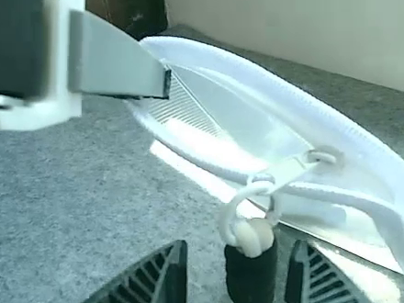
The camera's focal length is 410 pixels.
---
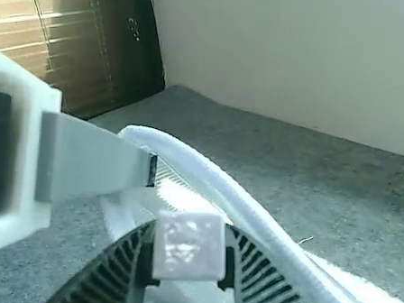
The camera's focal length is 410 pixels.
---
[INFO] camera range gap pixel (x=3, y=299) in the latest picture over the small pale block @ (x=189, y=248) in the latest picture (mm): 231
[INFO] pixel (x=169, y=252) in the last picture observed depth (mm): 112
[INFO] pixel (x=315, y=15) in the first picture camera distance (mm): 531
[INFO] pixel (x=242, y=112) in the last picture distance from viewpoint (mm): 631
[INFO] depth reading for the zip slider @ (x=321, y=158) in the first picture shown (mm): 143
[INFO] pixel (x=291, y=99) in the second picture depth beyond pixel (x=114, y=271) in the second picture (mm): 458
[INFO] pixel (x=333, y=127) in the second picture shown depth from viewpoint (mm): 527
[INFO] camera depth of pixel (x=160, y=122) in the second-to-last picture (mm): 177
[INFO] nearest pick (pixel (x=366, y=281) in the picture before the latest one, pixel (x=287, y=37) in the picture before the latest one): pixel (x=366, y=281) in the picture before the latest one
